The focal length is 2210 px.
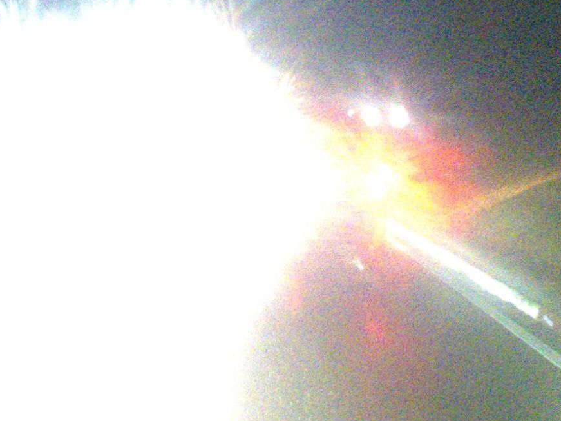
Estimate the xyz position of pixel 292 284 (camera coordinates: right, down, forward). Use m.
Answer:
(0.12, 0.74, 22.29)

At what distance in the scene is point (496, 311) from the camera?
19840 mm

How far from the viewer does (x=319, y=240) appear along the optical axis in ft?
73.7

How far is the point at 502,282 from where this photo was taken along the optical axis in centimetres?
2239

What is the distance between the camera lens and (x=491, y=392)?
43.5 feet

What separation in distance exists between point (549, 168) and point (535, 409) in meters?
30.4

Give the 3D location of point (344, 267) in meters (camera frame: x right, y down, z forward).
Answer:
(0.64, 0.57, 22.36)

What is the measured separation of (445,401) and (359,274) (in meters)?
10.1

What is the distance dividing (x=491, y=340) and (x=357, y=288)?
19.5 ft

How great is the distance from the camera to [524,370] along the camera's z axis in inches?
573

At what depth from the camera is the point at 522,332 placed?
17357 millimetres

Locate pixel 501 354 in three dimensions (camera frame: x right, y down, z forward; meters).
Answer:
(1.58, 1.02, 15.71)

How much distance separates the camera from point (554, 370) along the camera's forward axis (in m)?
14.5

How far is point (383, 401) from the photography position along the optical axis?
1252 cm

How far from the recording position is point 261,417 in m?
11.8
